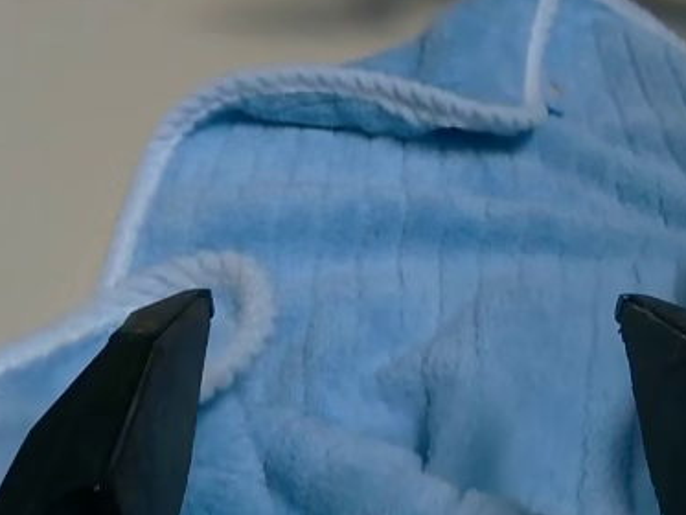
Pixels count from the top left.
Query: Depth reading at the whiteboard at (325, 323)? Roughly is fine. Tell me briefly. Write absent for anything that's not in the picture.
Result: absent
